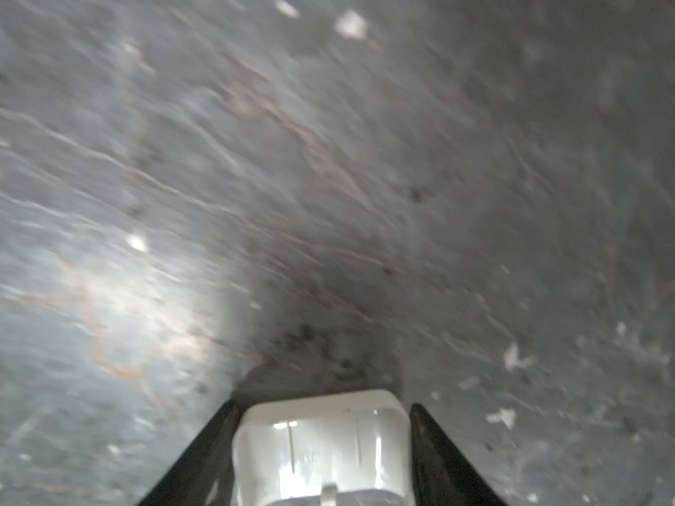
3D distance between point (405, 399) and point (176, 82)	12 centimeters
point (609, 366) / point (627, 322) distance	2 centimeters
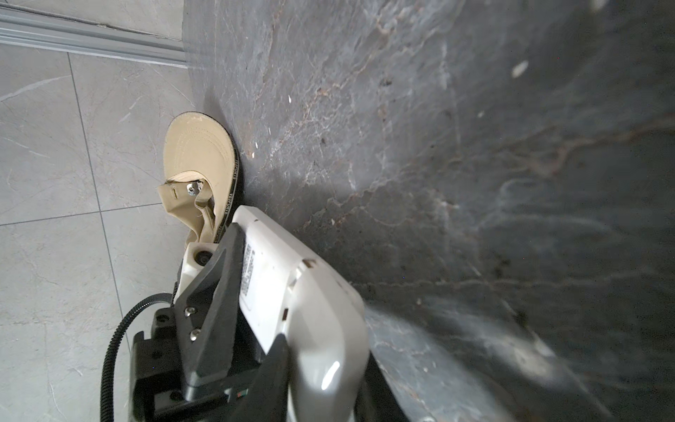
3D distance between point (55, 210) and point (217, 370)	48 centimeters
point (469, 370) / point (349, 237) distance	7 centimeters
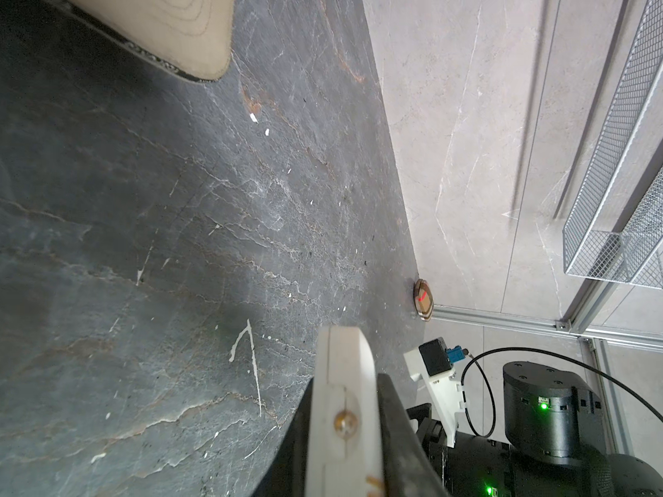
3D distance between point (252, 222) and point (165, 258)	6 centimeters
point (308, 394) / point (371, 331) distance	35 centimeters
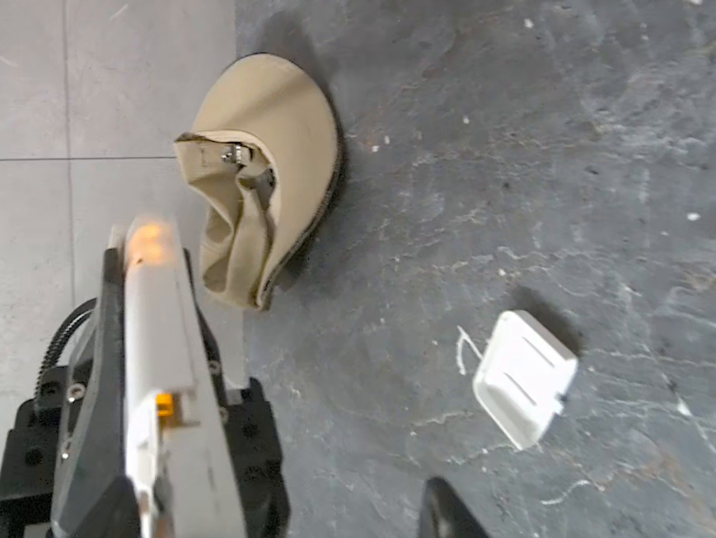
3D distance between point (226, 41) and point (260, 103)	25 centimeters
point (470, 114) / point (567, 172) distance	7 centimeters
